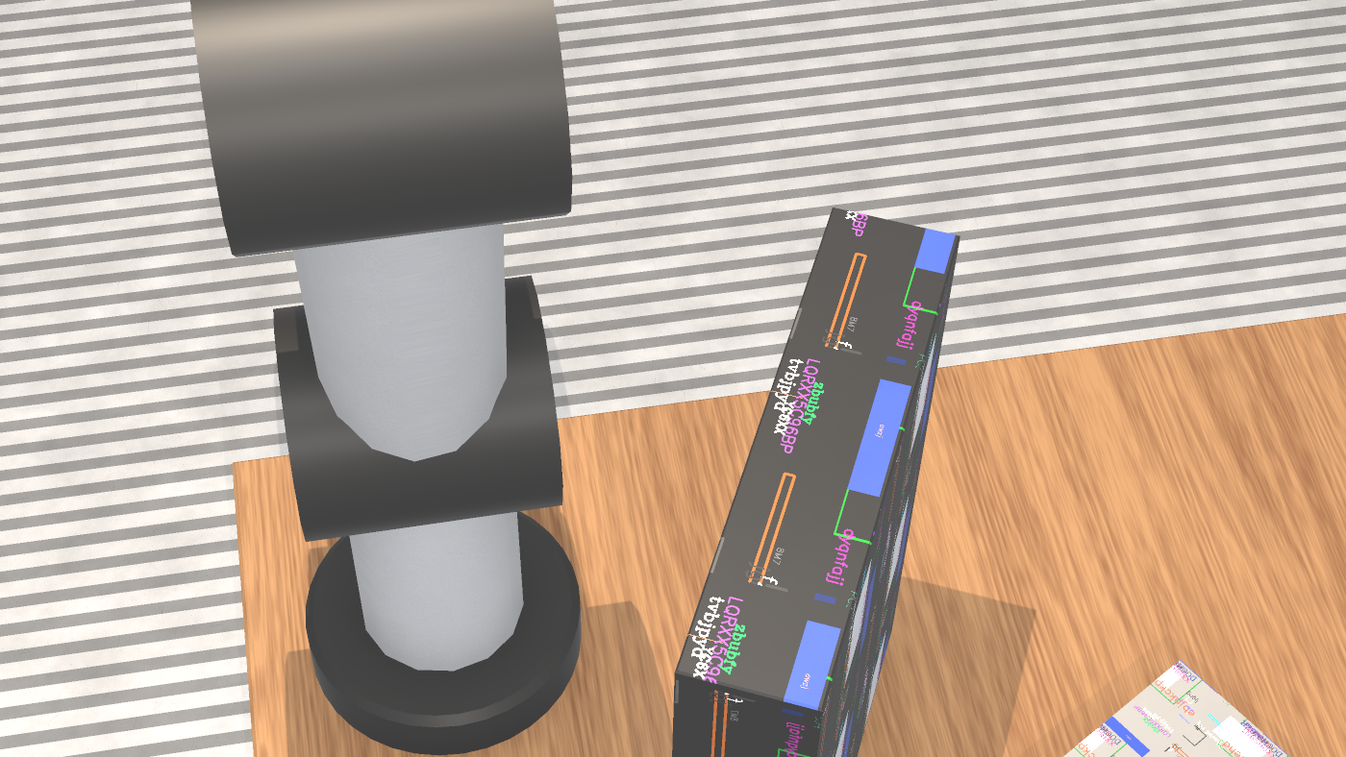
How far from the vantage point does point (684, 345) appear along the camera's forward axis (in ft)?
7.114

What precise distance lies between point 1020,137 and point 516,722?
141.1 centimetres

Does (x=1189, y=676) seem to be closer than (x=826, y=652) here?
No

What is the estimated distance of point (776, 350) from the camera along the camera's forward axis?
2166mm

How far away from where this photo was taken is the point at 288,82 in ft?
2.236

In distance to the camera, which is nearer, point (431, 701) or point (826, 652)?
point (826, 652)

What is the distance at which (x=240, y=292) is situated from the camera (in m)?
2.201

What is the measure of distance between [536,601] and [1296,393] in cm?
43.6

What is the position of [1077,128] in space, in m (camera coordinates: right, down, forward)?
(0.423, -0.262, 2.356)

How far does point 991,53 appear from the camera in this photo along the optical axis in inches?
95.42

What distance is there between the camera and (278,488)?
1.171 meters

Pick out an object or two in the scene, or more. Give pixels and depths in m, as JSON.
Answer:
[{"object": "box", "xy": [821, 506], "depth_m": 0.808}]

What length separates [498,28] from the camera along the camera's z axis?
690 mm

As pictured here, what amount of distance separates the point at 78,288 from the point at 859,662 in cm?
146.5

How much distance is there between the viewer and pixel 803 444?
82.5 centimetres

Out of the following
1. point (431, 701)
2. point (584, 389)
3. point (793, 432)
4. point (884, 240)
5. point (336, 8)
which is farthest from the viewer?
point (584, 389)

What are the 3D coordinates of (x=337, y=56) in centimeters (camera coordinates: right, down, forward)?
(-10.2, -9.8, 68.4)

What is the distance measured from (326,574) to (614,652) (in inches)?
5.77
